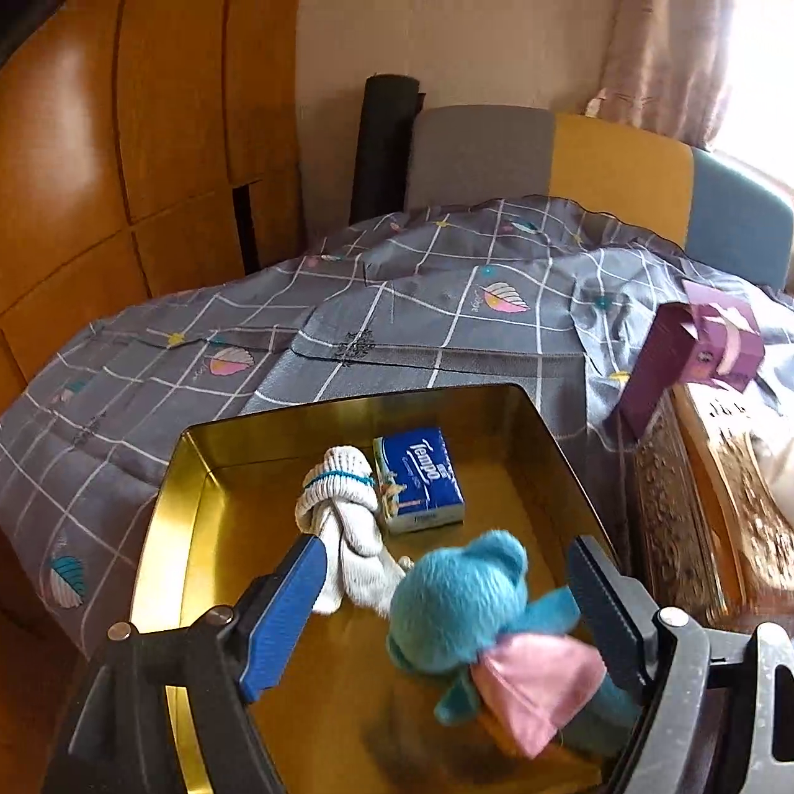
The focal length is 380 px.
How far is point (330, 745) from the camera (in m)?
0.152
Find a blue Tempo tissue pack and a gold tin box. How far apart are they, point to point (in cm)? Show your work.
Blue Tempo tissue pack: at (420, 481), depth ≈ 25.5 cm
Gold tin box: at (218, 497), depth ≈ 27.3 cm
Difference across the image ≈ 17.2 cm
Depth difference = 27.3 - 25.5 = 1.8 cm
Total distance = sqrt(difference across the image^2 + depth difference^2) = sqrt(17.2^2 + 1.8^2) = 17.3 cm
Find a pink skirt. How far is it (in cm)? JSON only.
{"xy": [539, 685], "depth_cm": 14.7}
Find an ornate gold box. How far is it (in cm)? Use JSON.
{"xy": [758, 497], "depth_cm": 14.8}
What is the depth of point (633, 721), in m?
0.129
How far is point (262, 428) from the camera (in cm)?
27.4
